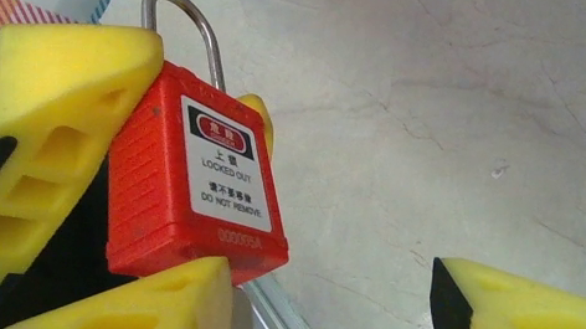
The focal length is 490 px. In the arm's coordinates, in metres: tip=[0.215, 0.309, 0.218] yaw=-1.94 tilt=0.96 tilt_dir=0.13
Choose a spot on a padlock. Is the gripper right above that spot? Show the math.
Padlock: pixel (190, 173)
Where the gripper would land: (553, 275)
Offset right in the picture ~ -0.027 m
Offset up in the picture ~ 0.023 m
Picture right, in the arm's axes = (cos(yaw), sin(yaw)) = (cos(-1.94), sin(-1.94)) = (-0.361, -0.933)
Picture up, in the arm's axes = (-sin(yaw), cos(yaw)) = (0.933, -0.361)
Move = offset right * picture right + offset up * picture up = -0.027 * (-0.361, -0.933) + 0.023 * (0.933, -0.361) = (0.031, 0.017) m
Goal = tip + move = (0.215, 0.309) + (0.031, 0.017) = (0.246, 0.326) m
Distance to move = sqrt(0.031**2 + 0.017**2) = 0.035 m
Lined up (within 0.02 m)? 0.035 >= 0.02, so no
